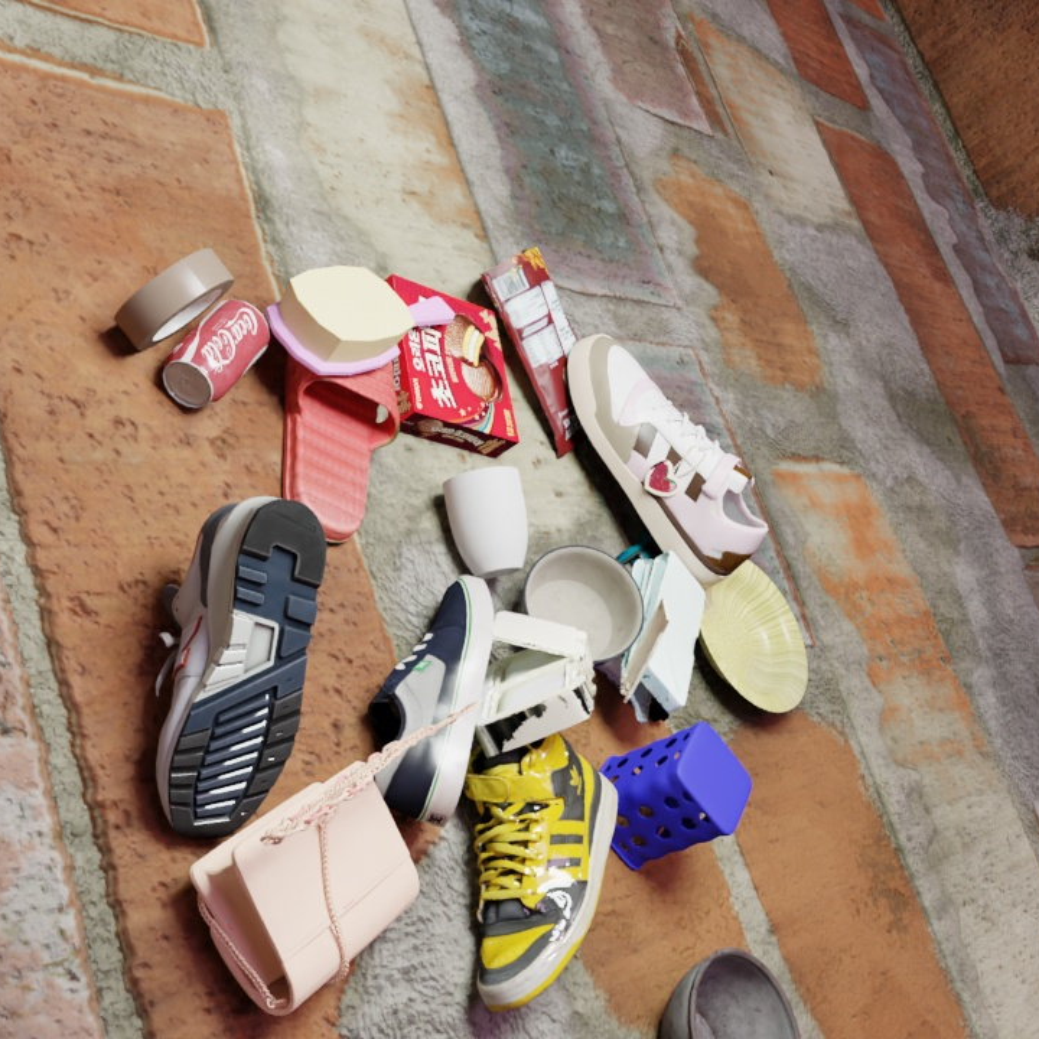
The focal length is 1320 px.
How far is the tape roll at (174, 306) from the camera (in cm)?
103.3
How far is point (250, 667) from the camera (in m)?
0.881
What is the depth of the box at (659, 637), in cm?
127.8
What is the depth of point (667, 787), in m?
1.137
